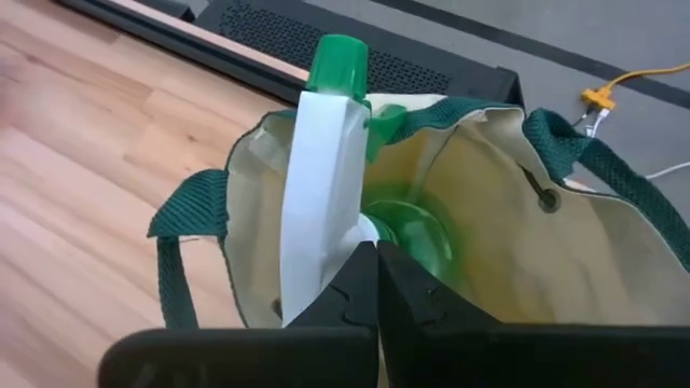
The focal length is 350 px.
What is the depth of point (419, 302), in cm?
6.6
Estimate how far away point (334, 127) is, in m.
0.11
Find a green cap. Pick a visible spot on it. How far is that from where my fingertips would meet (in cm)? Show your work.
Where the fingertips would meet: at (376, 256), depth ≈ 10.9 cm
Green cap: at (339, 66), depth ≈ 11.4 cm
Ahead = object depth − fingertip depth = 11.4 − 10.9 = 0.5 cm
Right of the fingertips ≈ -1.2 cm
Down from the fingertips ≈ -6.1 cm
Distance = √(ahead² + right² + down²) = √(0.5² + (-1.2)² + (-6.1)²) = 6.2 cm
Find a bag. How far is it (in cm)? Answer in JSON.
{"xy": [571, 252], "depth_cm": 15.4}
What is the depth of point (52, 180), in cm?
30.2
